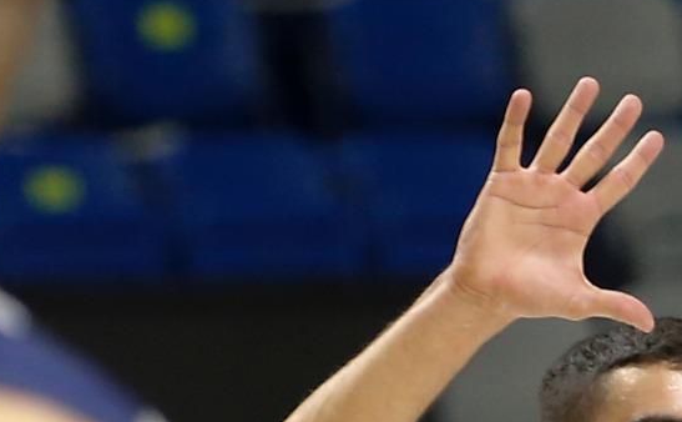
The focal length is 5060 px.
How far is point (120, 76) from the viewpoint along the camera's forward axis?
16350 mm

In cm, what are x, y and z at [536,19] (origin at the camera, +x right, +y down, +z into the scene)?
(67, -66, 1739)

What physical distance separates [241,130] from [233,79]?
24cm

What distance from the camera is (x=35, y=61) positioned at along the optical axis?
16.0 m

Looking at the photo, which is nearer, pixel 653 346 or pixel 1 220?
pixel 653 346

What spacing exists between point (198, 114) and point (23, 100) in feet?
2.65

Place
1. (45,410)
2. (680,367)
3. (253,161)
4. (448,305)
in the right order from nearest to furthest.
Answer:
(45,410) < (448,305) < (680,367) < (253,161)

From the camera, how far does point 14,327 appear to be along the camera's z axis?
2.95 metres

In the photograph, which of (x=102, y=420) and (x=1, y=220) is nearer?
(x=102, y=420)

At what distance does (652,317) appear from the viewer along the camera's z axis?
660 centimetres

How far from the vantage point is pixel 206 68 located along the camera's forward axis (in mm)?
16526

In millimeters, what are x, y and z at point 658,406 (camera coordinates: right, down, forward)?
(461, 283, 7340)

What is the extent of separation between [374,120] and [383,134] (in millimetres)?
271

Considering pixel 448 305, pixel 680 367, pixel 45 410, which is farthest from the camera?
pixel 680 367

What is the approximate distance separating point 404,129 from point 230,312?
377cm

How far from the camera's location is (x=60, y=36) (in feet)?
53.2

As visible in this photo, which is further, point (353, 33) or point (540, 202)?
point (353, 33)

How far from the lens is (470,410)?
15.0 meters

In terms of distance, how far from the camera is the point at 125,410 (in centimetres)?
287

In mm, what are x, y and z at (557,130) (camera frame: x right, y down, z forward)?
(273, -101, 6376)

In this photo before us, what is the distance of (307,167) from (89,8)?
1.09 metres

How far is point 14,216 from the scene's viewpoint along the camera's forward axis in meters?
14.8

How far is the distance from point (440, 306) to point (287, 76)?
11878 mm
